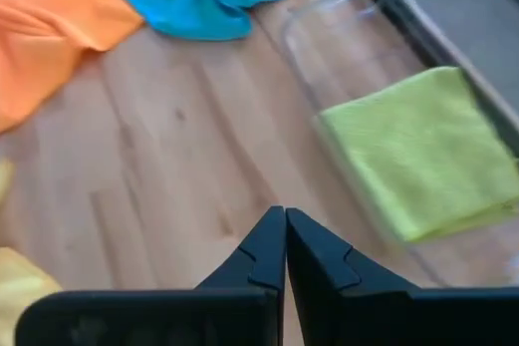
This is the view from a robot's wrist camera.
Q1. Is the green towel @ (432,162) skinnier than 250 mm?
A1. Yes.

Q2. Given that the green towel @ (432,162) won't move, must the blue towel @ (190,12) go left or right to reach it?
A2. right

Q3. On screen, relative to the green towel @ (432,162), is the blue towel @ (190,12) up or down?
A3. up

